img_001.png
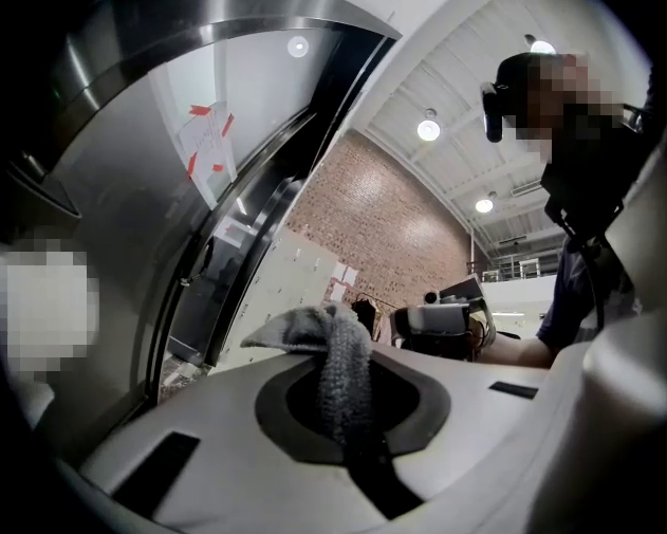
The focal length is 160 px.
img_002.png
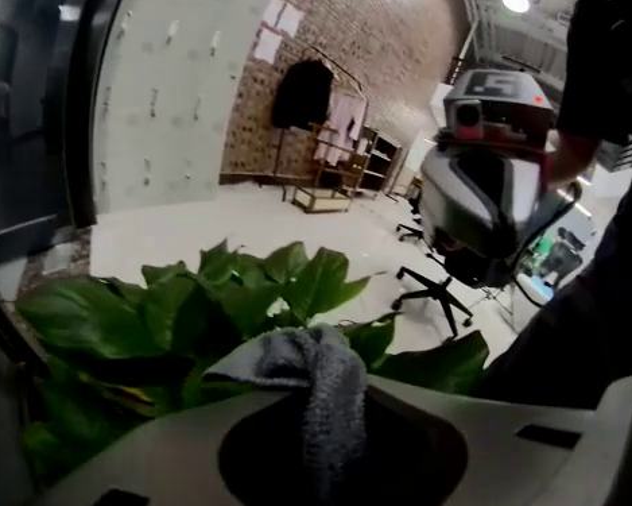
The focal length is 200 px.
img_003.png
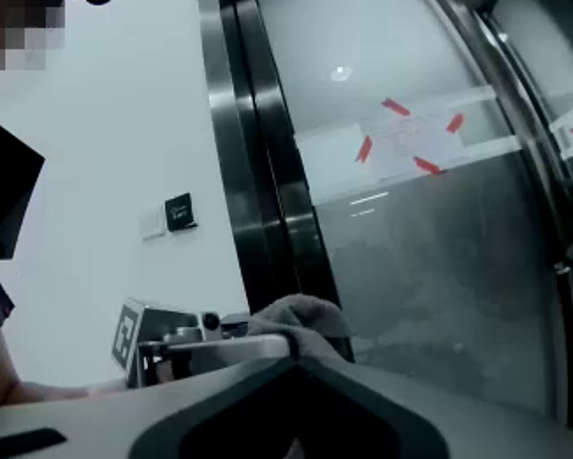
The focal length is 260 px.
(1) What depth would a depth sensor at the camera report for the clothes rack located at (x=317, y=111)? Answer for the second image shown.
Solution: 5.6ft.
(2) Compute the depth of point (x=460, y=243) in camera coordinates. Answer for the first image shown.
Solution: 12.9ft.
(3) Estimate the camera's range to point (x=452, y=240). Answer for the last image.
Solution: 2.3ft.
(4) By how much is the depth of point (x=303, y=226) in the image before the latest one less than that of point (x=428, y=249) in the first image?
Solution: 5.7ft.
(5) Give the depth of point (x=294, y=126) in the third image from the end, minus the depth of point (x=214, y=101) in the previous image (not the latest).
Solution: -0.6ft.
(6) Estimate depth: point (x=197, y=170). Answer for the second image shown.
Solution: 4.2ft.
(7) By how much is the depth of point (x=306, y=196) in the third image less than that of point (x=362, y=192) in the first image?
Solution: 7.0ft.
